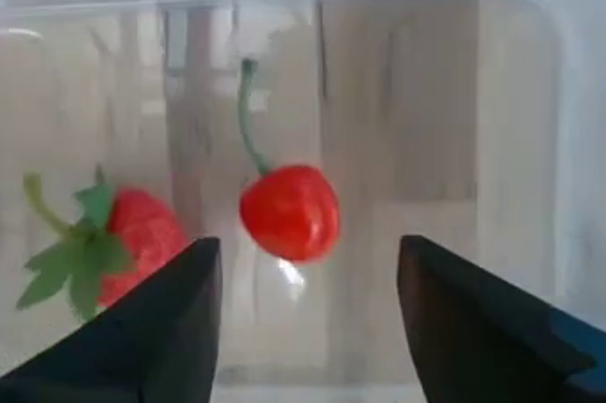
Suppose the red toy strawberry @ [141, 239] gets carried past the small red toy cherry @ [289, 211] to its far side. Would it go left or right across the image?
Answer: right
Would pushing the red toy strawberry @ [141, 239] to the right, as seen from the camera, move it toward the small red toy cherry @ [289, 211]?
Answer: yes
